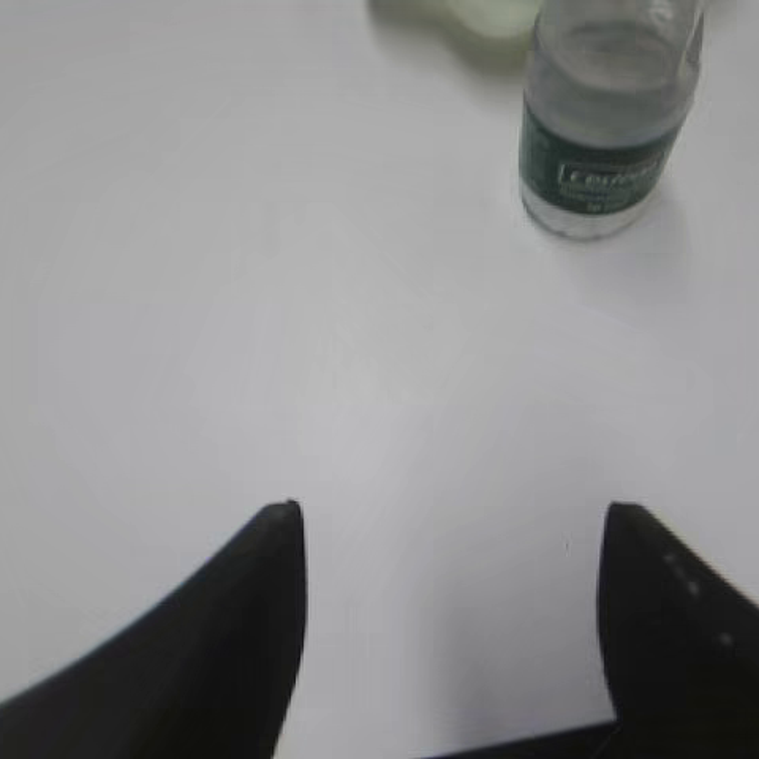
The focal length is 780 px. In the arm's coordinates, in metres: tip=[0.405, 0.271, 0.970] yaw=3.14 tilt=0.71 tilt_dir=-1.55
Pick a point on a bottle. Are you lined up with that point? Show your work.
Bottle: at (614, 64)
Going straight down, the gripper lands at: (451, 598)
Gap right in the picture ≈ 0.054 m
Gap up in the picture ≈ 0.161 m
Picture right, in the arm's axes = (cos(yaw), sin(yaw)) = (cos(3.14), sin(3.14)) = (-1.000, 0.002)
Picture up, in the arm's axes = (-sin(yaw), cos(yaw)) = (-0.002, -1.000)
Move = gap right × picture right + gap up × picture up = 0.054 × (-1.000, 0.002) + 0.161 × (-0.002, -1.000) = (-0.054, -0.161) m
Target = tip + move = (0.405, 0.271) + (-0.054, -0.161) = (0.351, 0.110) m
Distance to move = √((-0.054)² + (-0.161)²) = 0.170 m
Lined up (within 0.02 m)? 0.170 ≥ 0.02, so no
